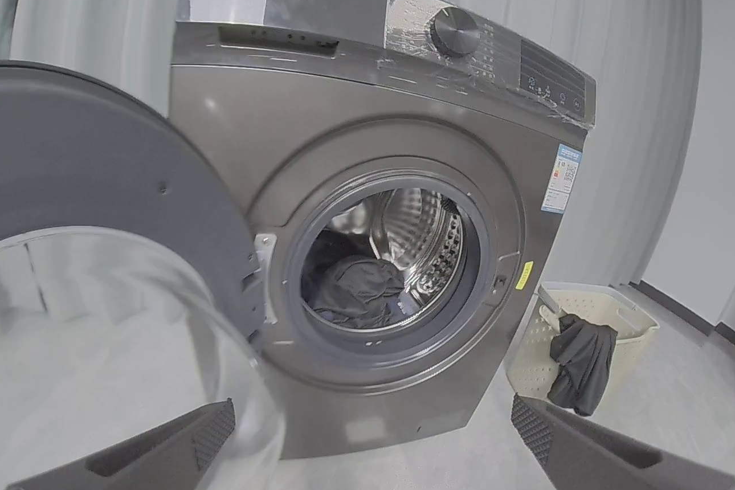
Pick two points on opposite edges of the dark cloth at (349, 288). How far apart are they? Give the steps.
Actual size ≈ 17.2 cm
Edges: (319, 279), (395, 302)
Size in pixels = √((395 − 319)² + (302 − 279)²) = 79 px
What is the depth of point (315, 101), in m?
0.29
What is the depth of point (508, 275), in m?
0.49
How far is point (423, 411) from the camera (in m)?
0.59
